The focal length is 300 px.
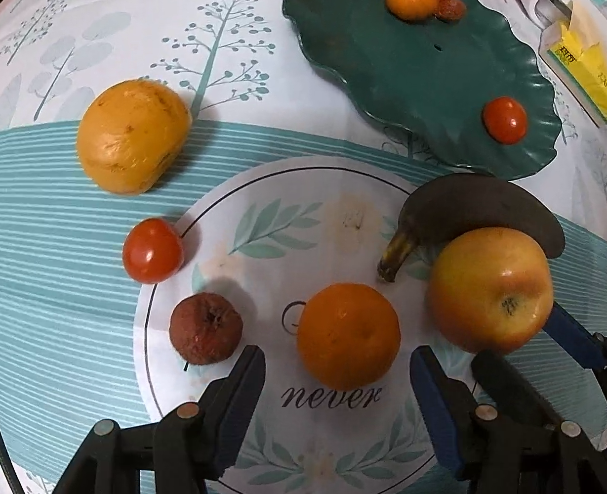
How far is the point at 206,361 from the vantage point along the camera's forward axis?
0.371ft

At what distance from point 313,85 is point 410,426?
0.684 feet

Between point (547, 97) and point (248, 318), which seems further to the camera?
point (547, 97)

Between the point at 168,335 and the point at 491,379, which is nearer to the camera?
the point at 491,379

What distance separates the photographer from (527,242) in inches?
4.29

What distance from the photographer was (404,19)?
7.16 inches

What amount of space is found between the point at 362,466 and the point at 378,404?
4.0 cm

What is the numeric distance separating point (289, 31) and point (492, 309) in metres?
0.21

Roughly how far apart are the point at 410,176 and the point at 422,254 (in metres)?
0.05

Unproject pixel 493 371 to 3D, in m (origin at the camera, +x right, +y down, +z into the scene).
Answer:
(0.079, 0.051, 0.102)

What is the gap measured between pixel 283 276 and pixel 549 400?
236 mm

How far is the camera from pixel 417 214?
0.463 feet

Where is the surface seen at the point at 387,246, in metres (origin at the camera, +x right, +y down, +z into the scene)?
(0.044, -0.001, 0.157)

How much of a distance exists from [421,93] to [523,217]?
103 millimetres

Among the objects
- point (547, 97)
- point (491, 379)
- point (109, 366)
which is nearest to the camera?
point (491, 379)

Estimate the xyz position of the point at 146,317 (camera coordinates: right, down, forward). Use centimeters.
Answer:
(-7.7, 3.2, 13.1)

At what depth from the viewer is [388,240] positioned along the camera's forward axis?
158mm

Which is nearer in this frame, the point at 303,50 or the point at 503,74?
the point at 303,50

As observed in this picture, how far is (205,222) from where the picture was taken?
5.64 inches

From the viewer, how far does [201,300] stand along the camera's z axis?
11.6 centimetres

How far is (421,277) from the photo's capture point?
6.21 inches

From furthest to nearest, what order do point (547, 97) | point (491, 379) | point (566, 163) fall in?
point (566, 163)
point (547, 97)
point (491, 379)

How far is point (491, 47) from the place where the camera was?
200 millimetres
